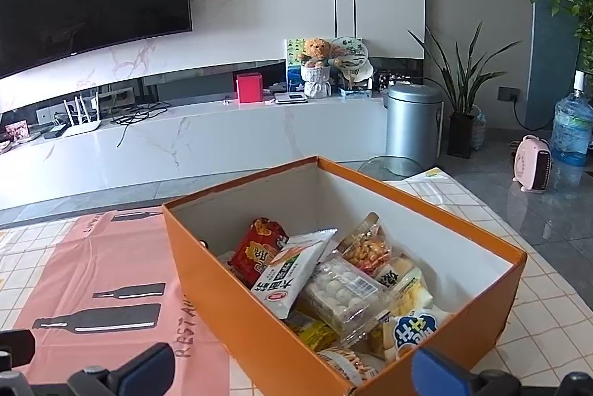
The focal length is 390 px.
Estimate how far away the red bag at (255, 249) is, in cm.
41.1
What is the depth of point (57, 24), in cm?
136.0
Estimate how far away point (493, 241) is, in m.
0.315
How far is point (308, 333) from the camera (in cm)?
35.7
